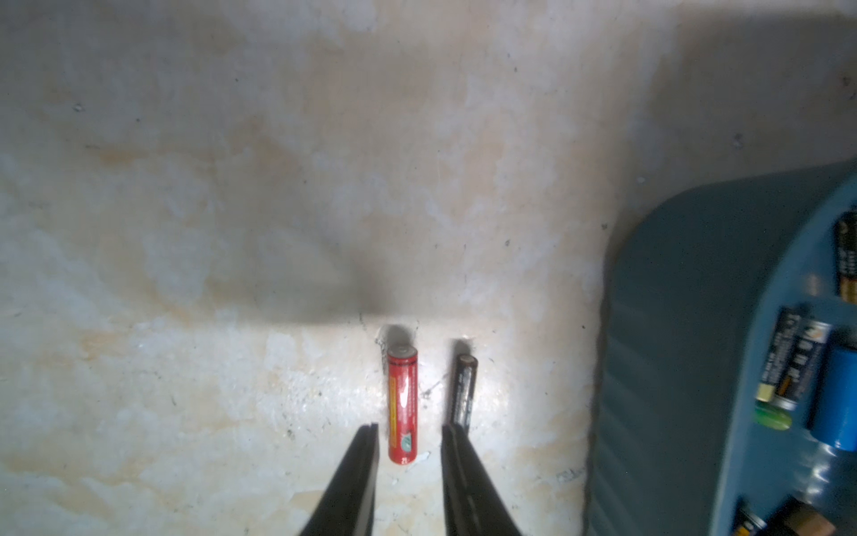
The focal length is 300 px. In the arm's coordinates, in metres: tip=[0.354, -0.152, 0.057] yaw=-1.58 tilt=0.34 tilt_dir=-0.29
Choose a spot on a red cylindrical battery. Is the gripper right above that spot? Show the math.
Red cylindrical battery: pixel (400, 354)
Spot straight below the gripper: (411, 388)
Error right in the image ~ -0.004 m
Error up in the image ~ 0.013 m
Image right, in the arm's axes = (cos(yaw), sin(yaw)) = (cos(-1.58), sin(-1.58)) = (-0.009, -1.000)
Image up, in the arm's axes = (-sin(yaw), cos(yaw)) = (1.000, -0.009)
Move = error right * image right + error up * image up = -0.004 * (-0.009, -1.000) + 0.013 * (1.000, -0.009) = (0.013, 0.004) m
Target = tip + move = (0.354, -0.152) + (0.013, 0.004) = (0.367, -0.148) m
Length of the move = sqrt(0.013**2 + 0.004**2) = 0.014 m
Lined up (within 0.02 m)? 0.014 < 0.02, so yes
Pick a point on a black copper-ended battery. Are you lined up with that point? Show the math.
Black copper-ended battery: pixel (465, 362)
Spot straight below the gripper: (411, 388)
Error right in the image ~ 0.025 m
Error up in the image ~ 0.007 m
Image right, in the arm's axes = (cos(yaw), sin(yaw)) = (cos(-1.58), sin(-1.58)) = (-0.009, -1.000)
Image up, in the arm's axes = (-sin(yaw), cos(yaw)) = (1.000, -0.009)
Move = error right * image right + error up * image up = 0.025 * (-0.009, -1.000) + 0.007 * (1.000, -0.009) = (0.007, -0.025) m
Target = tip + move = (0.354, -0.152) + (0.007, -0.025) = (0.361, -0.177) m
Length of the move = sqrt(0.007**2 + (-0.025)**2) = 0.026 m
Lined up (within 0.02 m)? 0.026 >= 0.02, so no
